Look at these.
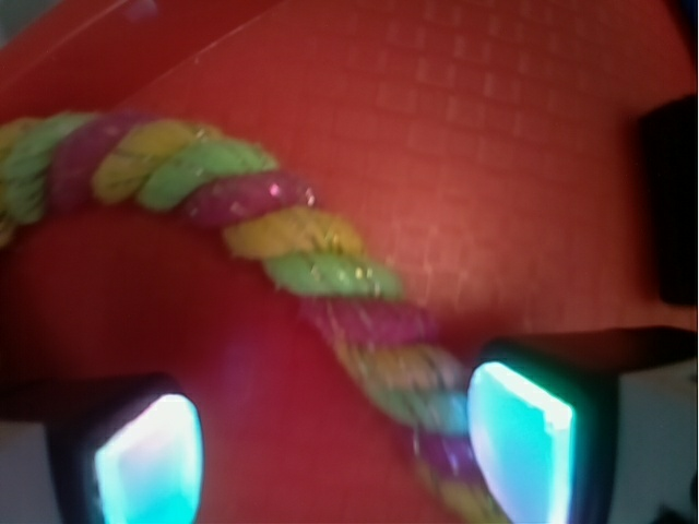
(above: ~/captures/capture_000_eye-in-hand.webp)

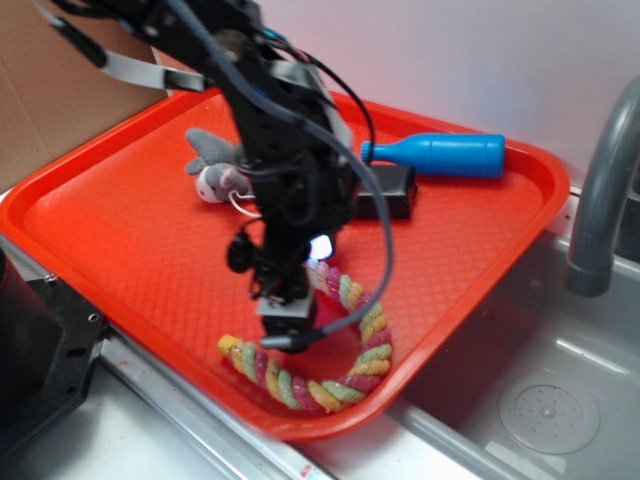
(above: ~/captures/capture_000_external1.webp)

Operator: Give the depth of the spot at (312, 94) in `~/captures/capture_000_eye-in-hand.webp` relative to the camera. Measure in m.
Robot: 0.088
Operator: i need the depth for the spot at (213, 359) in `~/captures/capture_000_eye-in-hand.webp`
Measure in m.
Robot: 0.081
